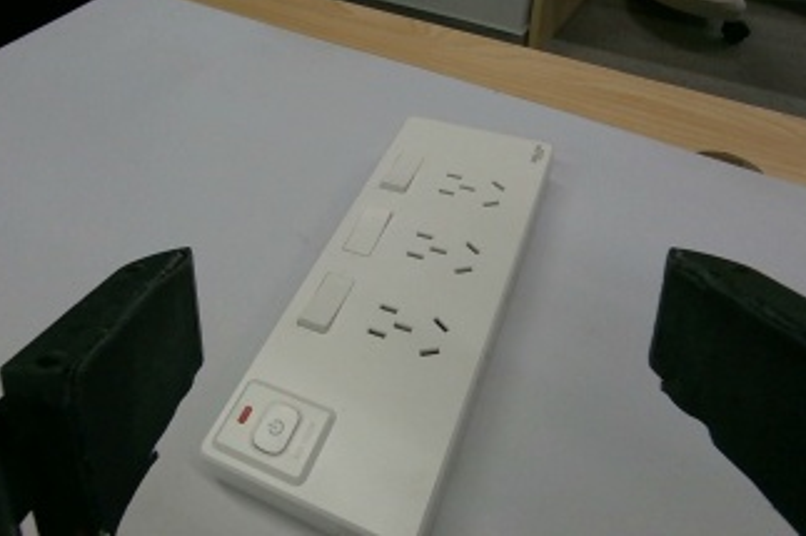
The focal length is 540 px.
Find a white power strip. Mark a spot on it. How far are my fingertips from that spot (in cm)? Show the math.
Where the fingertips would meet: at (418, 268), depth ≈ 11.2 cm
White power strip: at (335, 432), depth ≈ 19.8 cm
Ahead = object depth − fingertip depth = 19.8 − 11.2 = 8.6 cm
Right of the fingertips ≈ -2.4 cm
Down from the fingertips ≈ 6.5 cm
Distance = √(ahead² + right² + down²) = √(8.6² + (-2.4)² + 6.5²) = 11.0 cm
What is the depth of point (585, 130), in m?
0.339
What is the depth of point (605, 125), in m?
0.341
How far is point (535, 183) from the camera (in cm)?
27.6
